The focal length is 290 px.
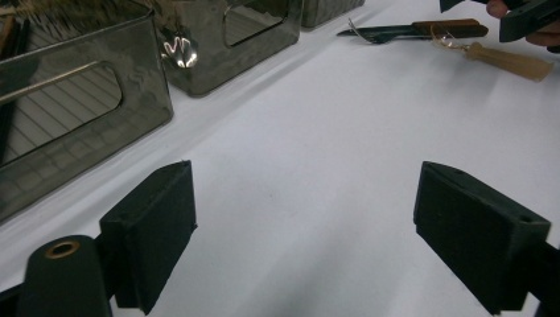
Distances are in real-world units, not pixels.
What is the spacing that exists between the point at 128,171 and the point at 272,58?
0.571 ft

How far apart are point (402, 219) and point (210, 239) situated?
0.115m

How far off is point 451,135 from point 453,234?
183mm

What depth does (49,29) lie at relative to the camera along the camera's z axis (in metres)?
0.269

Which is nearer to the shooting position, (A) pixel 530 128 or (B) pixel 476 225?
(B) pixel 476 225

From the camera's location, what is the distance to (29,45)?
0.846 ft

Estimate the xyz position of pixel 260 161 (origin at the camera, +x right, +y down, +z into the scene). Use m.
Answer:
(-0.013, 0.002, 0.196)

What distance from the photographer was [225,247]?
154mm

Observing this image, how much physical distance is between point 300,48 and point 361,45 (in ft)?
0.236

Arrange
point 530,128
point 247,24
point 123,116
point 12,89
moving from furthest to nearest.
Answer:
1. point 247,24
2. point 530,128
3. point 123,116
4. point 12,89

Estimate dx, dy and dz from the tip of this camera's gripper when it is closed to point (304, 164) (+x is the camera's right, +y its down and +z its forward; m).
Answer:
(0.007, -0.003, 0.085)

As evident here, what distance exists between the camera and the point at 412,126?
236 mm

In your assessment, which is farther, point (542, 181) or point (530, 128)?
point (530, 128)

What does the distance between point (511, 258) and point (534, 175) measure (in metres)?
0.200

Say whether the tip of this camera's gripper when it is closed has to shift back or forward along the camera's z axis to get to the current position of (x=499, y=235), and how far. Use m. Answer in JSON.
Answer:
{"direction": "back", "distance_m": 0.048}

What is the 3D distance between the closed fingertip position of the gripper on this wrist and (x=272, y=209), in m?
0.065

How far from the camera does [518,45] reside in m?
0.357

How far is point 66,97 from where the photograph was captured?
0.214 metres

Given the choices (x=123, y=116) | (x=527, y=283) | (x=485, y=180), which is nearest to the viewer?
(x=527, y=283)

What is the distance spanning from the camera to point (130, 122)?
0.598ft

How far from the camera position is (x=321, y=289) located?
144mm

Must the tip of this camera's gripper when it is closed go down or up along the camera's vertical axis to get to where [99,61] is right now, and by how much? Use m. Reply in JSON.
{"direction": "up", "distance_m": 0.058}

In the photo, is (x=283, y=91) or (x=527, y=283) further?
(x=283, y=91)

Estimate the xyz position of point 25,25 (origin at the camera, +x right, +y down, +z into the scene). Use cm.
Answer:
(-24.7, -12.9, 27.7)

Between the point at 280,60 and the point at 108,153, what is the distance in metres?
0.179

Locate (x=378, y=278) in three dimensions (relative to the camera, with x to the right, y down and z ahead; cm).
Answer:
(5.2, 6.3, 15.0)

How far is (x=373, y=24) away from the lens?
0.365m
